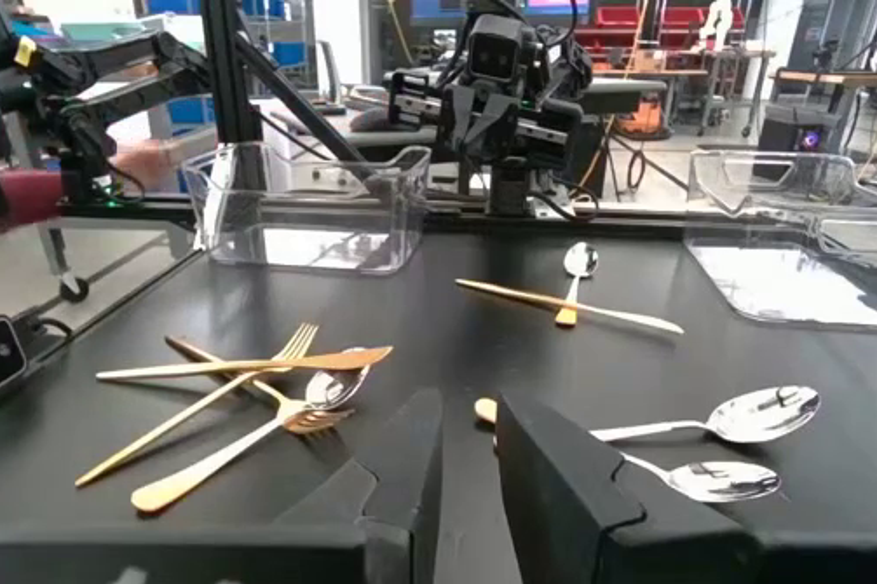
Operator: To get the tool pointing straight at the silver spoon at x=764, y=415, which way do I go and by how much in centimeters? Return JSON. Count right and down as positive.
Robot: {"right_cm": 19.7, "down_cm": 12.0}
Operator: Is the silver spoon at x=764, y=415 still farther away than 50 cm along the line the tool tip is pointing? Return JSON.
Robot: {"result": false}
